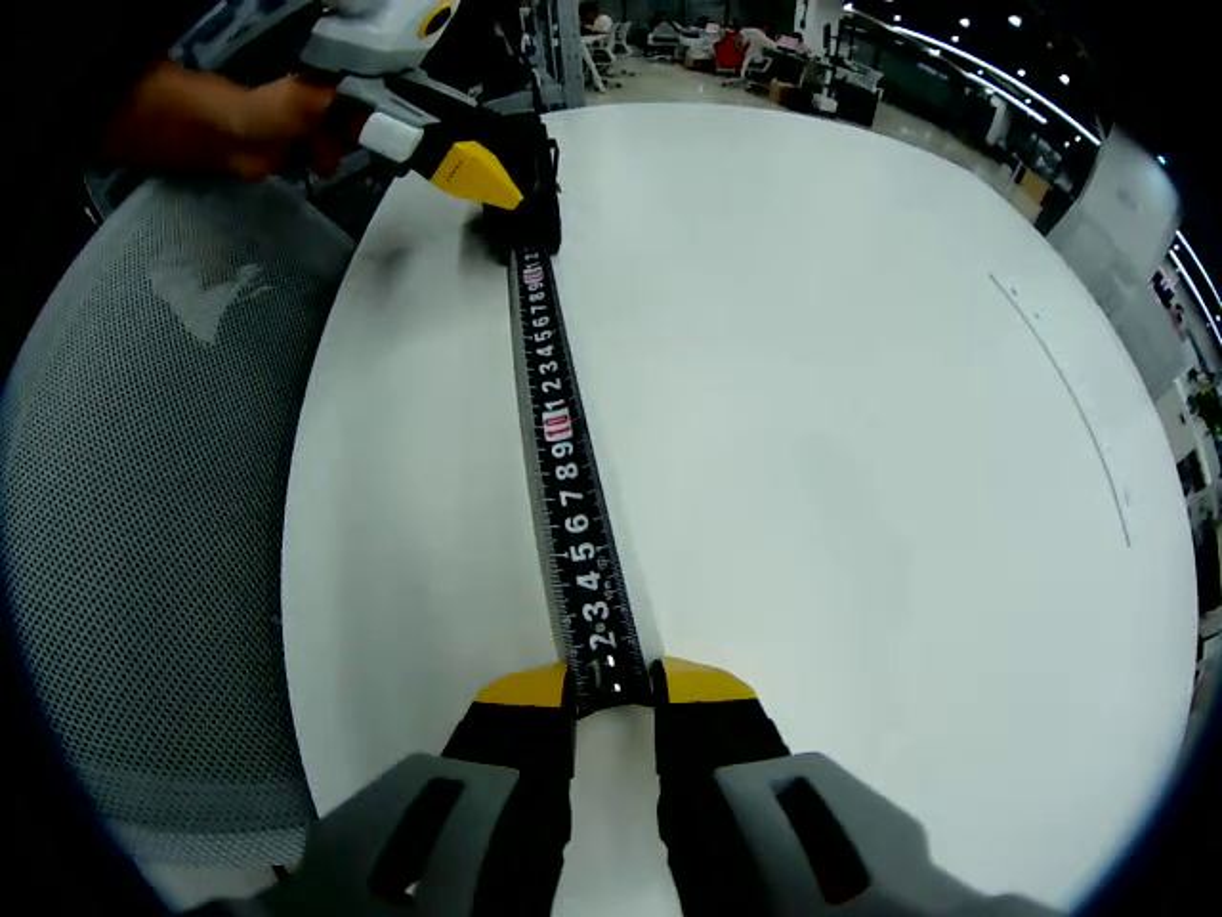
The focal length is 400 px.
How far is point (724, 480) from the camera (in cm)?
15.5
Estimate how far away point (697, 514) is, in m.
0.150
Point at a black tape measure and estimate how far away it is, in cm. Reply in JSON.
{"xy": [587, 597], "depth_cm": 12.1}
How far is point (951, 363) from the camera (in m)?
0.182
